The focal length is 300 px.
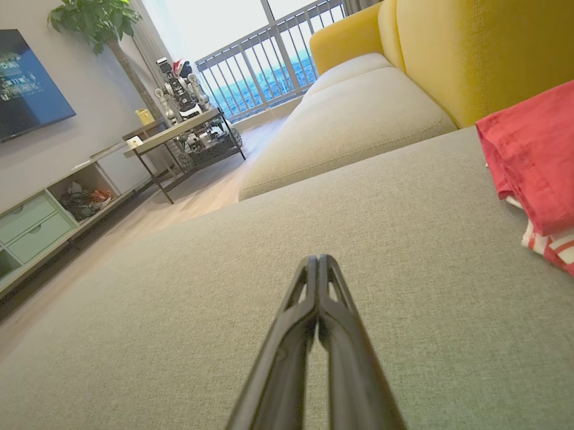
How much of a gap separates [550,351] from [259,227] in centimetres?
32.3

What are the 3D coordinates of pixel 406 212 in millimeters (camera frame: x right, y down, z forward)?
(120, -2, 288)

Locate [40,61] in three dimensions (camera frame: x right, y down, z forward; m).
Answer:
(-2.101, -1.307, 2.710)

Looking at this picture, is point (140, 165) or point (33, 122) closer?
point (33, 122)

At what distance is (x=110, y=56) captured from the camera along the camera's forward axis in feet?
11.151

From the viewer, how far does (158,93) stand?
2.940 m

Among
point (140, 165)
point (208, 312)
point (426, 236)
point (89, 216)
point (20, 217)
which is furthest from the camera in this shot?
point (140, 165)

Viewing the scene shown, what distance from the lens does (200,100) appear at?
9.998 ft

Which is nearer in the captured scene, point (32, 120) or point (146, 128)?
point (32, 120)

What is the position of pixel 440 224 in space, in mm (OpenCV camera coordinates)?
(138, 8, 253)

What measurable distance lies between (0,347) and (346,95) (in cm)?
195.3

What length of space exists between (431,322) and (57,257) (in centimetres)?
282.3

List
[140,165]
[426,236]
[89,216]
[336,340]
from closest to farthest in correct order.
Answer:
[336,340] < [426,236] < [89,216] < [140,165]

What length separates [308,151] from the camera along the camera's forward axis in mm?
736

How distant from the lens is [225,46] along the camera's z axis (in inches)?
154.95

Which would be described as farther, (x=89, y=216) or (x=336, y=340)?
(x=89, y=216)

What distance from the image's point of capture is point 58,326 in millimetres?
429

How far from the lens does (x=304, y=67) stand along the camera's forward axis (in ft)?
12.634

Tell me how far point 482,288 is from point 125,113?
150.27 inches

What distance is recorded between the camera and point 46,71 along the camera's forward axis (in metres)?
2.681

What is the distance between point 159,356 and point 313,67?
13.425ft

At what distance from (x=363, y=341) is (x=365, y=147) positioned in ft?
2.066

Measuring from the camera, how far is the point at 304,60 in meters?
3.805
